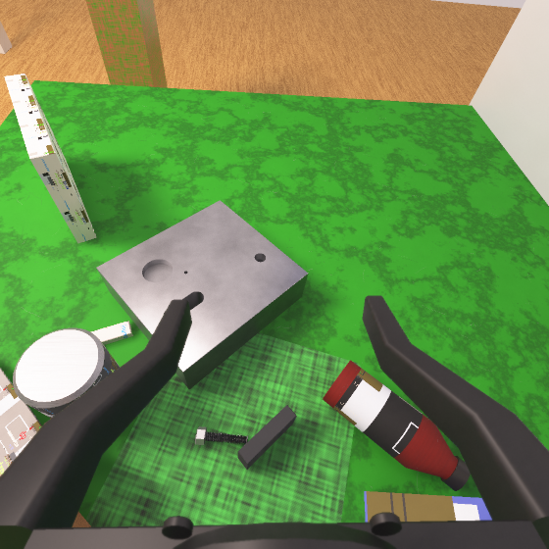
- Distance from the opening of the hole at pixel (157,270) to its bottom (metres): 0.01
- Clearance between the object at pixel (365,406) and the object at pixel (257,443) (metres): 0.04
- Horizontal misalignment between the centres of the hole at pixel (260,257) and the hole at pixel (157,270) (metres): 0.13
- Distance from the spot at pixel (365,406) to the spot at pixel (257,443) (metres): 0.12
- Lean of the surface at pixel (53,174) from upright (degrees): 0
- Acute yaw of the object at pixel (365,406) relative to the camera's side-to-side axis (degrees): 40
